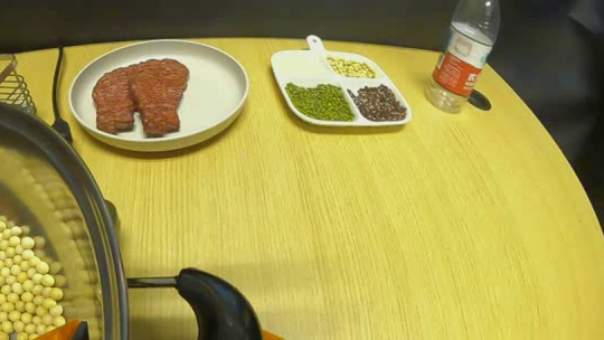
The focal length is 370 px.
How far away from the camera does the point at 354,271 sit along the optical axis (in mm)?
296

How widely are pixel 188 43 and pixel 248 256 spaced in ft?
1.089

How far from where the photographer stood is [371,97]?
0.453 m

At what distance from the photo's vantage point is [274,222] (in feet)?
1.030

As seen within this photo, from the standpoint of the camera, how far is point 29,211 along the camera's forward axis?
14.0cm

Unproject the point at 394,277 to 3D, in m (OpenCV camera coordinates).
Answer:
(0.089, 0.102, 0.299)

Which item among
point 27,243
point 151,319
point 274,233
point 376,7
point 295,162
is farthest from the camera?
point 376,7

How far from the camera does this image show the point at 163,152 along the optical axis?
343 millimetres

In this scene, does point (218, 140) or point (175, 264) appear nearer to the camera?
point (175, 264)

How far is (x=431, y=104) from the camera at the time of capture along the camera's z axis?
49.8cm

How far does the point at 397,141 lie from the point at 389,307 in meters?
0.220

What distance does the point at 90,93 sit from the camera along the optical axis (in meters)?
0.357

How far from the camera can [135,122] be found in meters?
0.352

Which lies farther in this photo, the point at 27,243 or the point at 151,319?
the point at 151,319

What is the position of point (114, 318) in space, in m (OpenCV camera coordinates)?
(-0.052, 0.052, 0.088)

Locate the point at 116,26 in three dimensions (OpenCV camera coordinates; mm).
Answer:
(-256, -253, 446)

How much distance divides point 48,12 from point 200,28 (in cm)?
23.6

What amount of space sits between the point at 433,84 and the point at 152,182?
1.334ft

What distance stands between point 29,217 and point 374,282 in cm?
26.5

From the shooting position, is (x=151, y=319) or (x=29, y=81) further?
(x=29, y=81)

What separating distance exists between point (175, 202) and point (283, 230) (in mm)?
101

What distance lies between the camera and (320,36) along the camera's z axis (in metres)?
0.553

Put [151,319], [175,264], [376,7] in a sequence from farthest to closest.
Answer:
[376,7]
[175,264]
[151,319]
